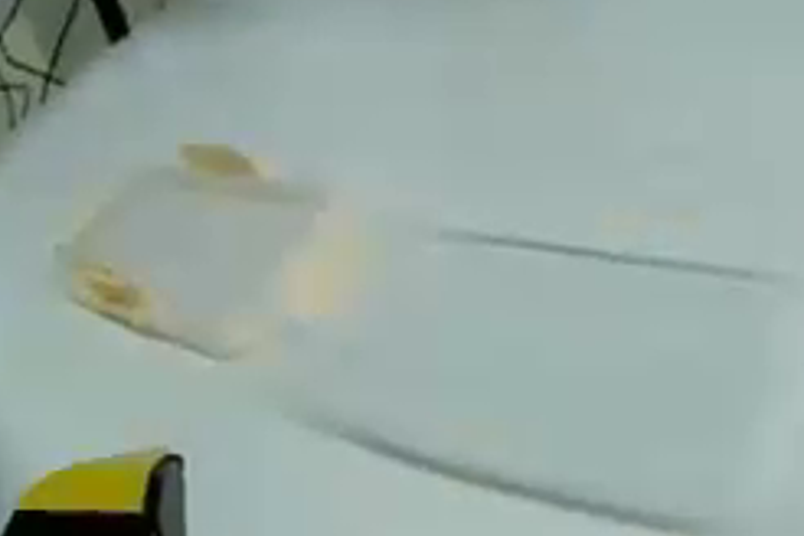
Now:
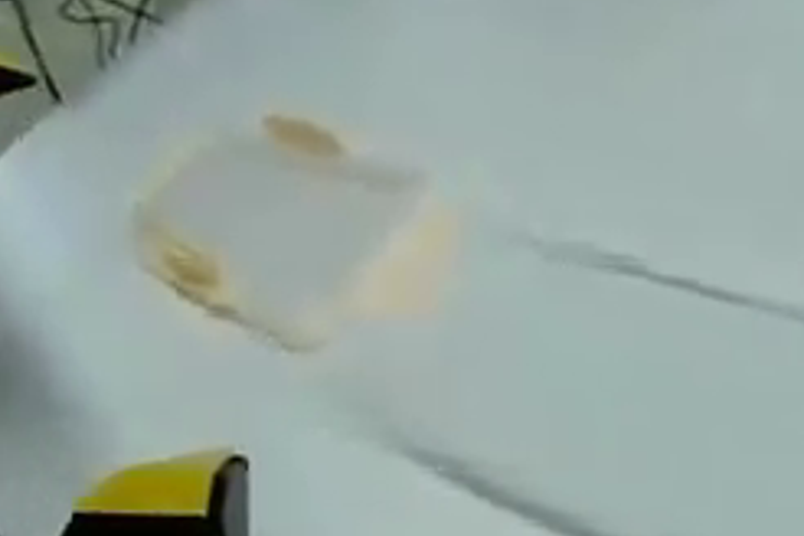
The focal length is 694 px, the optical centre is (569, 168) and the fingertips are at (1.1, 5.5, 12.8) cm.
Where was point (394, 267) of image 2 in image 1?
[317, 272]
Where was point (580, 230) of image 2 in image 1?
[498, 219]
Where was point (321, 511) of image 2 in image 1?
[258, 505]
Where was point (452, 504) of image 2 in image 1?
[390, 476]
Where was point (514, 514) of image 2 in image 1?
[452, 479]
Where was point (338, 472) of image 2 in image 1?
[271, 464]
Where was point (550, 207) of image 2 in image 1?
[466, 199]
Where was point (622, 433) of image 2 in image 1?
[549, 394]
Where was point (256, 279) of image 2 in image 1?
[179, 297]
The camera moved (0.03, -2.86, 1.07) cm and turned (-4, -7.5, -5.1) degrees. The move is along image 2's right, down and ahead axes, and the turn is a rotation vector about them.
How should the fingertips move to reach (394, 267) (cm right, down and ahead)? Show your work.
In image 1: (317, 272)
Lens distortion: small
Corrected for the turn = (317, 272) rotated by (4, 7.5, 5.1) degrees = (411, 202)
Disparity in y = 202 - 267 = -65 px
Pixels from centre = 202 - 168 = 34 px
Depth = (focal length × move down - pixels from centre × move ahead) / disparity = (694 × (-2.86) - 34 × 1.07) / (-65) = (-1984.84 - 36.38) / (-65) = -2021.22 / (-65) = 31.1 cm
Right of the camera ≈ -8.1 cm
Down from the camera ≈ 4.6 cm
From the fingertips = (right, down, depth) - fingertips = (-8.1, 4.6, 31.1) - (1.1, 5.5, 12.8) = (-9.2, -0.9, 18.3) cm
Between the fingers? no
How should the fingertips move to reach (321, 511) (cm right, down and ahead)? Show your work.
In image 1: (258, 505)
Lens distortion: noticeable, but triangulation still works here
Corrected for the turn = (258, 505) rotated by (4, 7.5, 5.1) degrees = (345, 410)
Disparity in y = 410 - 511 = -101 px
Pixels from centre = 410 - 168 = 242 px
Depth = (focal length × move down - pixels from centre × move ahead) / disparity = (694 × (-2.86) - 242 × 1.07) / (-101) = (-1984.84 - 258.94) / (-101) = -2243.78 / (-101) = 22.2 cm
Right of the camera ≈ -9.1 cm
Down from the camera ≈ 12.7 cm
From the fingertips = (right, down, depth) - fingertips = (-9.1, 12.7, 22.2) - (1.1, 5.5, 12.8) = (-10.2, 7.2, 9.4) cm
Between the fingers? no
